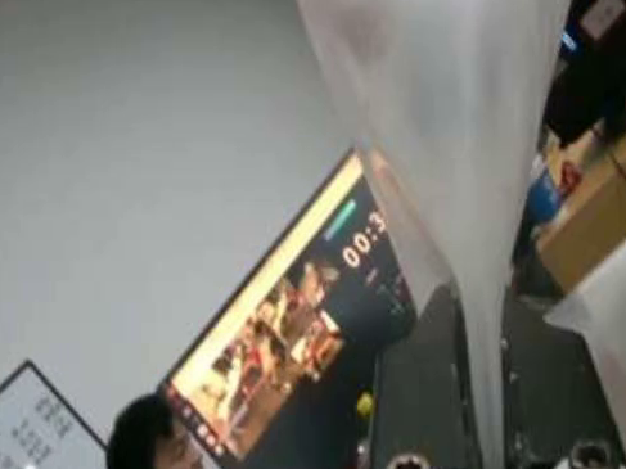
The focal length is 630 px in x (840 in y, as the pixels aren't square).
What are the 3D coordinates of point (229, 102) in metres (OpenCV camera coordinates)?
(-0.522, -0.645, 4.250)

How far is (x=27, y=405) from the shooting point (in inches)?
100.46

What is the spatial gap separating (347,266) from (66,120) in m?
2.429

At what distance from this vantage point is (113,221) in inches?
127.71

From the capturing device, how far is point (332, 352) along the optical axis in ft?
4.377

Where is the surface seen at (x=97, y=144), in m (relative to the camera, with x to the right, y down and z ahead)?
(-1.078, -0.340, 3.422)

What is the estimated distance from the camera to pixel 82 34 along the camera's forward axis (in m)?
3.772

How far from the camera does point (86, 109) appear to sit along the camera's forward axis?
350.8 cm

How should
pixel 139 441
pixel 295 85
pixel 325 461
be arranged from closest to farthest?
pixel 325 461, pixel 139 441, pixel 295 85

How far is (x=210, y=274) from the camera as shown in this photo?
3434 mm

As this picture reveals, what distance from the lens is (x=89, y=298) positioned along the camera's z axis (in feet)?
9.706

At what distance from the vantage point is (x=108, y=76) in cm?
372.2

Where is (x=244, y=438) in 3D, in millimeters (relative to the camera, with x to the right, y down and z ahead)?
(-129, 302, 1251)

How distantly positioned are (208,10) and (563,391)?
4.733 metres

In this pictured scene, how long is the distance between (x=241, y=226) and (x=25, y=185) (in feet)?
3.657

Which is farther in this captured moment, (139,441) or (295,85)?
(295,85)

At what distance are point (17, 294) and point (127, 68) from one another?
1401mm

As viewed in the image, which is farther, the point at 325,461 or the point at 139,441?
the point at 139,441

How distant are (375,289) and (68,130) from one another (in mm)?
2440

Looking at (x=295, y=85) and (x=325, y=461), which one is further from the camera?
(x=295, y=85)

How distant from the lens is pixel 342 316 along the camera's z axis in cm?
135.8

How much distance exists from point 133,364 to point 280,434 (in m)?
1.808

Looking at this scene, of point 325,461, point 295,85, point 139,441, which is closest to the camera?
point 325,461
